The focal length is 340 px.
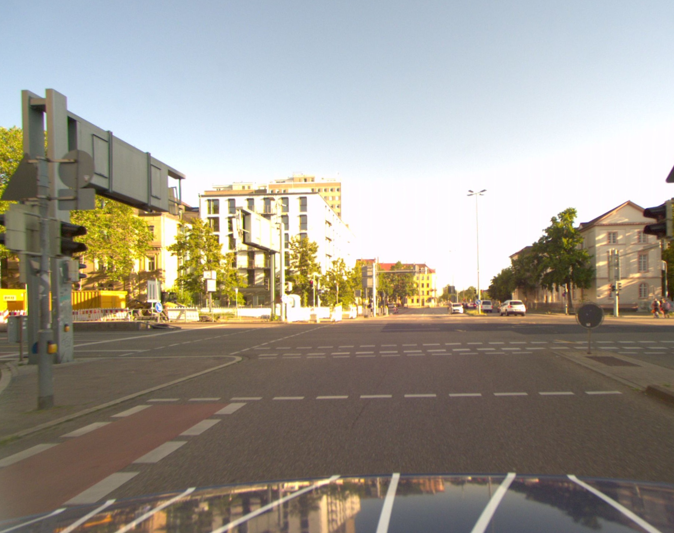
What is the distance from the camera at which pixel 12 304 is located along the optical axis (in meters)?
31.9

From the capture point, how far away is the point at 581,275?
4257 cm

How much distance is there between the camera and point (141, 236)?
153 ft

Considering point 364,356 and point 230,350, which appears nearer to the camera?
point 364,356

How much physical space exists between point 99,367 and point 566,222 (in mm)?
56647

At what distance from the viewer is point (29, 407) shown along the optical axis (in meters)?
6.59

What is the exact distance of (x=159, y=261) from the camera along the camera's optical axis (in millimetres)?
53754

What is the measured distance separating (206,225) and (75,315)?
66.7 ft

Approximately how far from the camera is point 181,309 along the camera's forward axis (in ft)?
87.0

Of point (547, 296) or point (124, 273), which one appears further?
point (547, 296)

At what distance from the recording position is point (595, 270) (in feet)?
142

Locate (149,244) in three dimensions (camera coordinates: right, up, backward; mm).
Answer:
(-22147, 2342, -46682)

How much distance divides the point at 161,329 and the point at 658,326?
28113 mm

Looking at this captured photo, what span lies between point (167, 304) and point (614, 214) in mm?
55670

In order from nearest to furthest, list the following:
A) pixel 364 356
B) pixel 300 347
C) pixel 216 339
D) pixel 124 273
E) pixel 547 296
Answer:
pixel 364 356, pixel 300 347, pixel 216 339, pixel 124 273, pixel 547 296

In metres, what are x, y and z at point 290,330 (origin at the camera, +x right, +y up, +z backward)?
(-2.45, -3.62, -19.63)

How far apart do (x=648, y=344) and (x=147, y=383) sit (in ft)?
48.3

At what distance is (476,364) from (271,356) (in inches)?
244

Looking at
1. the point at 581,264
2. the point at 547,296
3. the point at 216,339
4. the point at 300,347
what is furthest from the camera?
the point at 547,296

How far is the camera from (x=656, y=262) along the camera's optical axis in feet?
136

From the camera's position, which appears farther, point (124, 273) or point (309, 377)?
point (124, 273)

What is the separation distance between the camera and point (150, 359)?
11433 mm

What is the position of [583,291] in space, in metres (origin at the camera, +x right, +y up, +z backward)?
(39.13, -3.75, -48.09)
